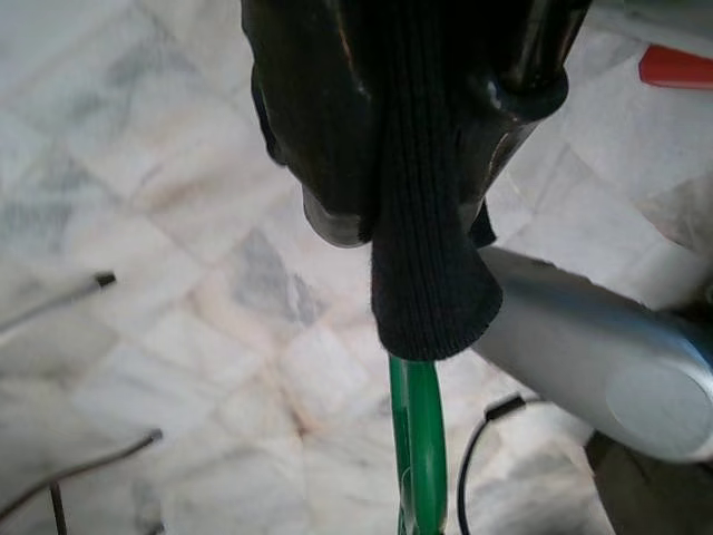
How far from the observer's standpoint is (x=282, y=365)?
3.470 feet

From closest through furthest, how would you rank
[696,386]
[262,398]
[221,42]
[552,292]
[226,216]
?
1. [696,386]
2. [552,292]
3. [221,42]
4. [226,216]
5. [262,398]

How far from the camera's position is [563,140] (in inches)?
34.31

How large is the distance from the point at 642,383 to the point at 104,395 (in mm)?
1097

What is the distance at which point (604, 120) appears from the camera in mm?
865

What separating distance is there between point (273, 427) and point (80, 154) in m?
0.765

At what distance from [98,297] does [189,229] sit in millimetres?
243

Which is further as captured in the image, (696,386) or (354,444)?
(354,444)

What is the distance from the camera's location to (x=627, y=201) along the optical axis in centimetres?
95.2

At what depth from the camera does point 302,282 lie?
0.954m

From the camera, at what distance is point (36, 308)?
88.6 cm

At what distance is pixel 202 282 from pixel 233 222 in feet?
0.504

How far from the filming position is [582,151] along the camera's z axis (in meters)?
0.887

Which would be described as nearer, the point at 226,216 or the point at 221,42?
the point at 221,42

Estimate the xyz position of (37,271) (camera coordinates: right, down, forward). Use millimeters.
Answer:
(-623, -6, 864)

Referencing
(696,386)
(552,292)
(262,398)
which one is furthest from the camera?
(262,398)

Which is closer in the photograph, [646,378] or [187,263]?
[646,378]

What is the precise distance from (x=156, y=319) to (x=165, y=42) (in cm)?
54.3

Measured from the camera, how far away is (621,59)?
0.818m

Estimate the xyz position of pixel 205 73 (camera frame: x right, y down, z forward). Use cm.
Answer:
(-25.2, -34.0, 74.5)

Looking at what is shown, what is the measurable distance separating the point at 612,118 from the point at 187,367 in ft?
3.443

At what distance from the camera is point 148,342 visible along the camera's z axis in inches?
38.42

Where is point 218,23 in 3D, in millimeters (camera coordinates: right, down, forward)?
(-219, -405, 711)
